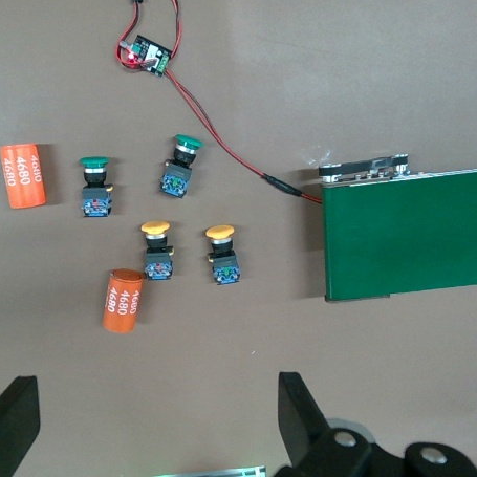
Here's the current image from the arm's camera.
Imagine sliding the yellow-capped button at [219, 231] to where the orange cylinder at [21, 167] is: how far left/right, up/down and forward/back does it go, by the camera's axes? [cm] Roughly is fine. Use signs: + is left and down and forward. 26, -8, -4
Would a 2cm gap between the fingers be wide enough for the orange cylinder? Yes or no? no
